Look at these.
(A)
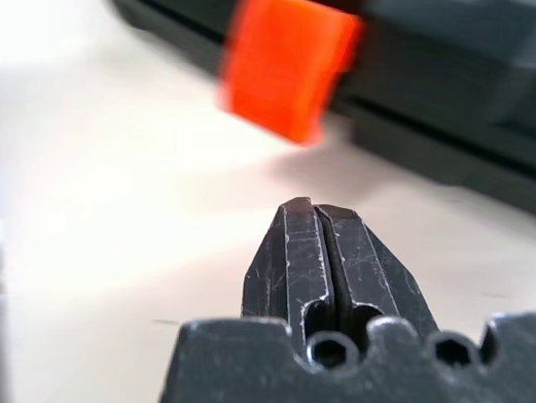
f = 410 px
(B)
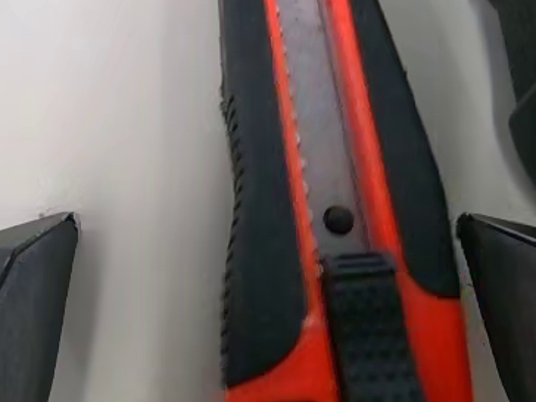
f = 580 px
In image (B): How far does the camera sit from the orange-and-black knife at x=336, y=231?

9.6 cm

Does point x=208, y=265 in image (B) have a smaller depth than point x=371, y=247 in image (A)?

No

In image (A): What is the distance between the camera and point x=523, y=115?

10.7 cm

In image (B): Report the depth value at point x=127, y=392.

9.4 cm

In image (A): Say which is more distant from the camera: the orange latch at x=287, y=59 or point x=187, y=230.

Point x=187, y=230

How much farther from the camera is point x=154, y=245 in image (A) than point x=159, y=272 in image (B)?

3.7 cm

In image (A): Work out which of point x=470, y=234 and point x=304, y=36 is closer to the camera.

Point x=304, y=36

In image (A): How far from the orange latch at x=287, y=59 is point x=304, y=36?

0.7 cm

